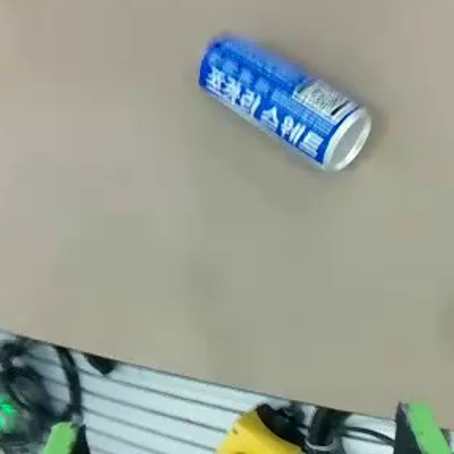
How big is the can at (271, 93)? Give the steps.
True size ≈ 14.0 cm
Edge pixels: (204, 51), (360, 149)
Size in pixels = √((360 − 204)² + (149 − 51)²) = 184 px
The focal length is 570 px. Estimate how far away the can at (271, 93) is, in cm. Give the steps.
Distance = focal length × true size / size in pixels = 570 × 14.0 / 184 = 43.4 cm
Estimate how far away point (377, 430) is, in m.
0.55
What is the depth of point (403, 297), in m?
0.41
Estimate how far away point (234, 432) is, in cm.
59.6
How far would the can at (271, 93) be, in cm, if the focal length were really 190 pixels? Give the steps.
Distance = focal length × true size / size in pixels = 190 × 14.0 / 184 = 14.5 cm
